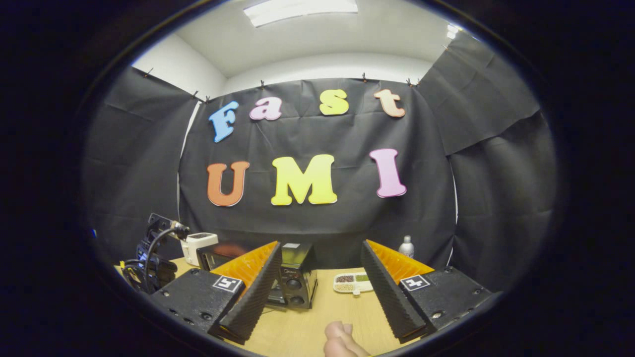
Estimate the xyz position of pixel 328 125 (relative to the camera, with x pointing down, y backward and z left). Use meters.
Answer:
(-0.393, -0.923, -0.057)

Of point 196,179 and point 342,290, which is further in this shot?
point 196,179

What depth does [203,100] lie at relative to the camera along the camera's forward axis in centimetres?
104.2

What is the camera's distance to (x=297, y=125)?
938mm

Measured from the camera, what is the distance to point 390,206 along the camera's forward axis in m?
0.78

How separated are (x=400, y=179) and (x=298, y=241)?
26.35 inches

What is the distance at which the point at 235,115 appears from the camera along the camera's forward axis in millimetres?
987

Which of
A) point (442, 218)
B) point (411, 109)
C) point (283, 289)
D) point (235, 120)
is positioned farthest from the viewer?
point (235, 120)

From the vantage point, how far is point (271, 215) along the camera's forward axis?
83.7 centimetres

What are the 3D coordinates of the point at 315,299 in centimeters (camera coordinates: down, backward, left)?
(42.8, -38.2, 1.0)

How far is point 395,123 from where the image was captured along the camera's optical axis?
0.88 metres

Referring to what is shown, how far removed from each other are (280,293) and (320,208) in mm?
532

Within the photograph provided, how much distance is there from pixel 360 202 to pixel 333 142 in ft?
1.35

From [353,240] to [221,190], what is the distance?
85.9 cm

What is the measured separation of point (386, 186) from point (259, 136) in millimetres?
830

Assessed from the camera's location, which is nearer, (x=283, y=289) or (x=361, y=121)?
(x=283, y=289)

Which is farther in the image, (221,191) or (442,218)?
(221,191)

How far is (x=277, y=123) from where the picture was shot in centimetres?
94.5

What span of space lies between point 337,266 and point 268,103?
1.25 metres

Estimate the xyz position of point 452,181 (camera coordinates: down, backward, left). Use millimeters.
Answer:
(-2, -715, -800)

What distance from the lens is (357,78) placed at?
100.4 cm

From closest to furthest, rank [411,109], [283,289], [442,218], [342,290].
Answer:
1. [283,289]
2. [342,290]
3. [442,218]
4. [411,109]

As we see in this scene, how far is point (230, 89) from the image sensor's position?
1.56m
